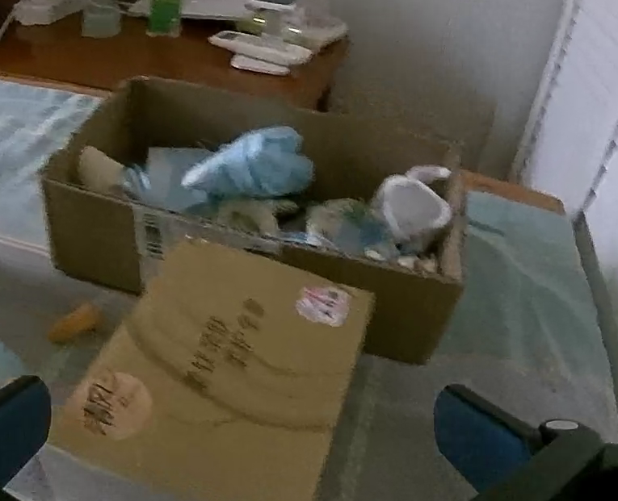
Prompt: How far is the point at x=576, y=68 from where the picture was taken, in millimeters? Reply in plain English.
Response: The estimated depth of the point at x=576, y=68 from the camera is 744 millimeters.

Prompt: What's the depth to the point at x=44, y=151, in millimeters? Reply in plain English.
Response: From where the picture was taken, the point at x=44, y=151 is about 428 millimeters away.

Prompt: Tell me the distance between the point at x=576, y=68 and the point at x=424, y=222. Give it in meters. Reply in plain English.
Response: The actual distance between the point at x=576, y=68 and the point at x=424, y=222 is close to 0.561 meters.

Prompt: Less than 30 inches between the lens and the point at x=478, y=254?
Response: Yes.

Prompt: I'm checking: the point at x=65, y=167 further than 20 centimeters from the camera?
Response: Yes.

